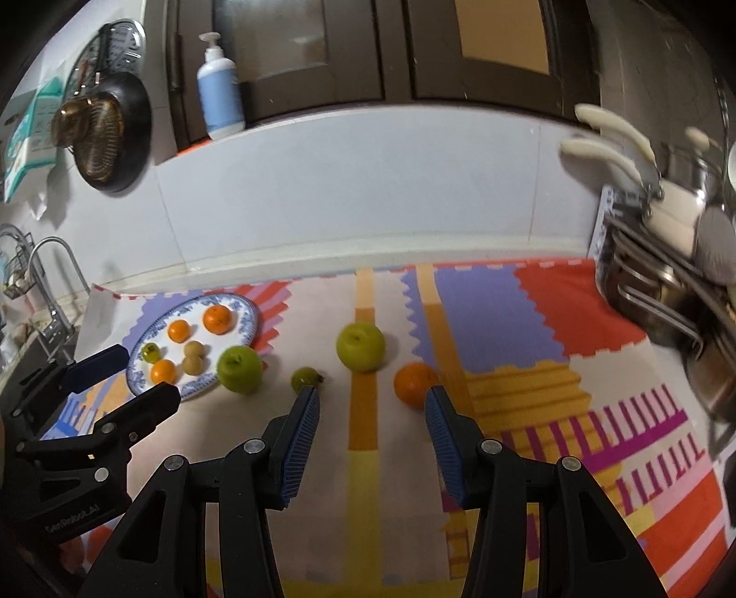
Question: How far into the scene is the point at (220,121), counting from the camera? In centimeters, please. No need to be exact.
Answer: 29

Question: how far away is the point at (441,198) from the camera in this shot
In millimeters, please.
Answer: 364

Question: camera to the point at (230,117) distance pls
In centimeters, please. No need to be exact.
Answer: 29

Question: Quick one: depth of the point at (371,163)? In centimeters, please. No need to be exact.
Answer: 33

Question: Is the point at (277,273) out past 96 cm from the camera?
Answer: Nope.

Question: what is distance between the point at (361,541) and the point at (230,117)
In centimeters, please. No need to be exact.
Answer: 50

